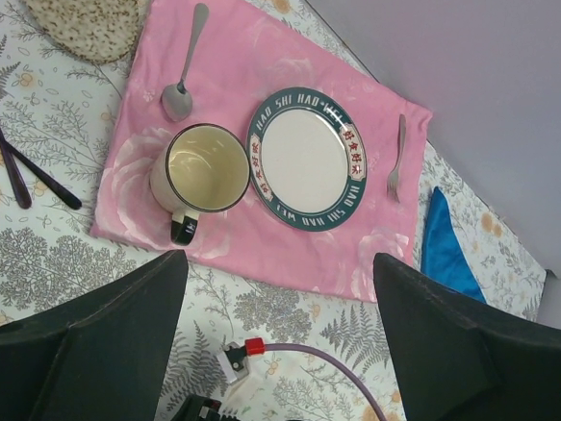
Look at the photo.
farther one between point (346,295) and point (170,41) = point (346,295)
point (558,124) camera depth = 57 centimetres
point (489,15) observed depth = 49 centimetres
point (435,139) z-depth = 69 centimetres
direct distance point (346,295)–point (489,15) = 41 centimetres
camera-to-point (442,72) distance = 59 centimetres
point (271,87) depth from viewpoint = 52 centimetres
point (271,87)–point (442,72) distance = 28 centimetres
